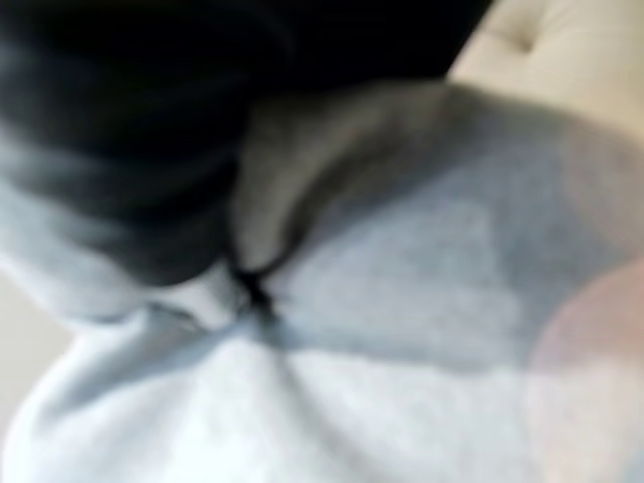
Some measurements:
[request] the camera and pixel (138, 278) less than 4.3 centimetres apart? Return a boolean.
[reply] false
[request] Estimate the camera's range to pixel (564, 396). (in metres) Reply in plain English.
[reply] Pixel (564, 396) lies at roughly 0.08 metres from the camera.
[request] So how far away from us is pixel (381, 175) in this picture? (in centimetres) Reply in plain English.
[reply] The distance from the camera to pixel (381, 175) is 10 centimetres.
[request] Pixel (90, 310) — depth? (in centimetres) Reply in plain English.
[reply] The depth of pixel (90, 310) is 9 centimetres.
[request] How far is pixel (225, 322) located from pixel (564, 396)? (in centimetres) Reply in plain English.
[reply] From pixel (225, 322) to pixel (564, 396) it is 9 centimetres.
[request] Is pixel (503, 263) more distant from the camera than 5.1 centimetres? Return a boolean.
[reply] true
